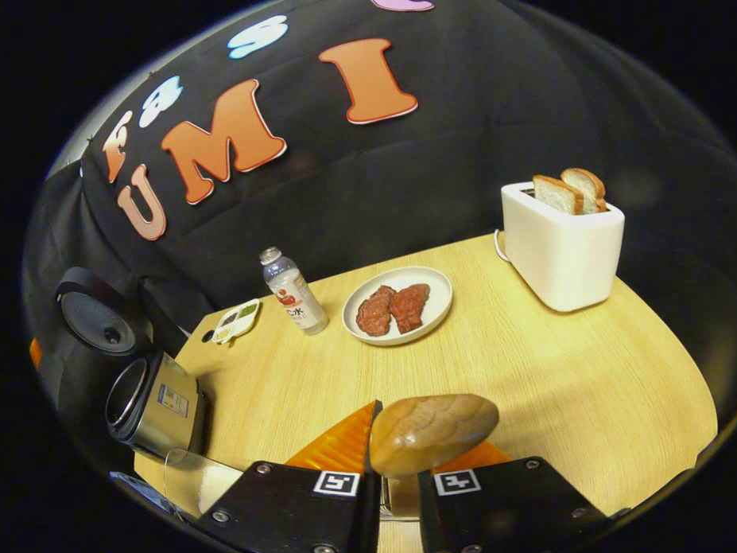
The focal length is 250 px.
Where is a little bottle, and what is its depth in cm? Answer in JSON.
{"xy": [284, 279], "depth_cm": 39.4}
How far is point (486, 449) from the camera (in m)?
0.086
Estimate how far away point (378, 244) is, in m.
0.625
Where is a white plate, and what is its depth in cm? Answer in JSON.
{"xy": [401, 277], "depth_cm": 49.3}
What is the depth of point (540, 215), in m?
0.257
